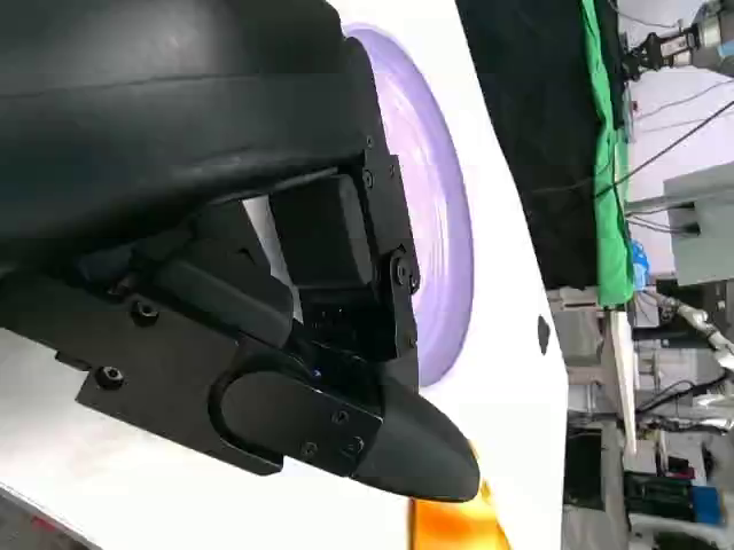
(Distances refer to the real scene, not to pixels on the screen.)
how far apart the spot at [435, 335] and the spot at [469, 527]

distance from the spot at [435, 335] to the spot at [469, 527] is roughly 120 mm

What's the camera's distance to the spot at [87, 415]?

The spot at [87, 415] has a depth from the camera of 124 mm.

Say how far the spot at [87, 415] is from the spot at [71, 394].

The segment joining the spot at [87, 415] and the spot at [71, 394] has a length of 8 mm.

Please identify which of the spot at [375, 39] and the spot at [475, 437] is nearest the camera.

Comparing the spot at [375, 39] with the spot at [475, 437], the nearer to the camera is the spot at [375, 39].

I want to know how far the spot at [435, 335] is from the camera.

The spot at [435, 335] appears at a camera distance of 287 mm.

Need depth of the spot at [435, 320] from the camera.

The spot at [435, 320] appears at a camera distance of 292 mm.

